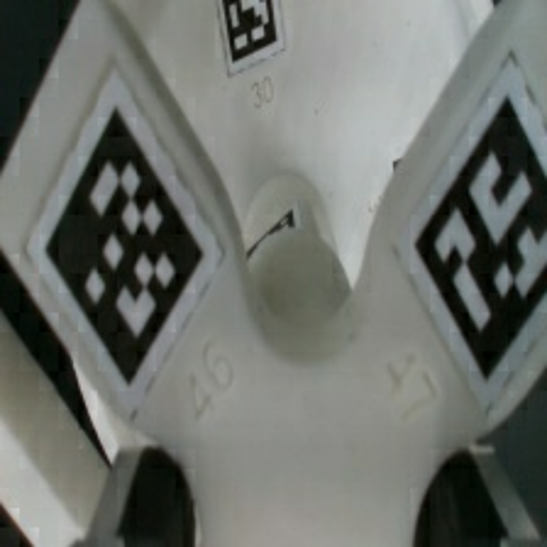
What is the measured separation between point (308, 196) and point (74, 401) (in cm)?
14.3

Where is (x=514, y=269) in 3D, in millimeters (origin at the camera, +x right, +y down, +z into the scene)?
(33, 0, 54)

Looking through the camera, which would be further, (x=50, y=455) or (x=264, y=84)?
(x=50, y=455)

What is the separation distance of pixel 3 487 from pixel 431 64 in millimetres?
212

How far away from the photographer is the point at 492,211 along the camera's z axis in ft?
0.174

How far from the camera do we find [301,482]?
64 millimetres

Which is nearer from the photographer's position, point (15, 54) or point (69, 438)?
point (15, 54)

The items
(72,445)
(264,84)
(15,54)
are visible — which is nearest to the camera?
(264,84)

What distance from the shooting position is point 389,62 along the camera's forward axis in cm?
13.6

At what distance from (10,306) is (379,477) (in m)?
0.196

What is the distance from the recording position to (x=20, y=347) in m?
0.193

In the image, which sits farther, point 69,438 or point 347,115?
point 69,438

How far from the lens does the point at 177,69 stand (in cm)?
13.5

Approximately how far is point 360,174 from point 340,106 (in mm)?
16

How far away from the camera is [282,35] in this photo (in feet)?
0.437

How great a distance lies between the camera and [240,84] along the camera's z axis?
0.446ft

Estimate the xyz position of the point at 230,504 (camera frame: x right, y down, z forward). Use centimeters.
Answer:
(-0.8, 2.2, 6.4)

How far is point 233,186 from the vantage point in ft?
0.467

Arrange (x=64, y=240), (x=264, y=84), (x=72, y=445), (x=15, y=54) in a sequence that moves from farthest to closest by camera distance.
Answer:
(x=72, y=445) → (x=15, y=54) → (x=264, y=84) → (x=64, y=240)

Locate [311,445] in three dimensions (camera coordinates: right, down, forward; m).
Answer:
(0.005, 0.016, 0.062)

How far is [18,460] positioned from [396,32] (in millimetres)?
194

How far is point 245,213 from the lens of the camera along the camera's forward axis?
14.3 centimetres

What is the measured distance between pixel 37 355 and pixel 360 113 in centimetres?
17.1
